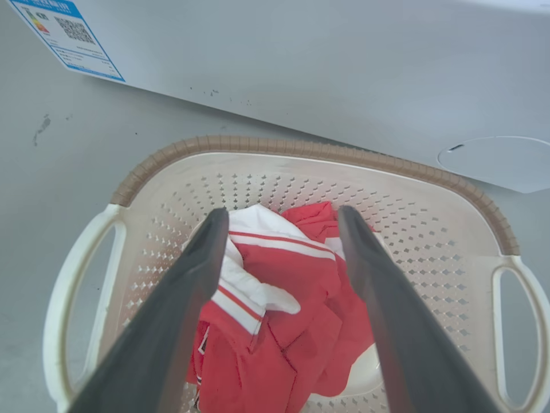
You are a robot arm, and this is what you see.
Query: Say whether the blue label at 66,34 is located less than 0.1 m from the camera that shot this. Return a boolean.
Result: false
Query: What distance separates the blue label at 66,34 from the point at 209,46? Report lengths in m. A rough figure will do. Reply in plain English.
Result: roughly 0.15 m
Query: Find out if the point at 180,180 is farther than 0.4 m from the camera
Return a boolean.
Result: false
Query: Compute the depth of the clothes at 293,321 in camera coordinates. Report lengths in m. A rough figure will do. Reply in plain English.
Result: Estimated at 0.24 m.
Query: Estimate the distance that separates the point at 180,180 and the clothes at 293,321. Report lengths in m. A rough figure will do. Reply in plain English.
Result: 0.15 m or so.
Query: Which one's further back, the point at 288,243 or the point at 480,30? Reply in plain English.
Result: The point at 288,243 is further away.
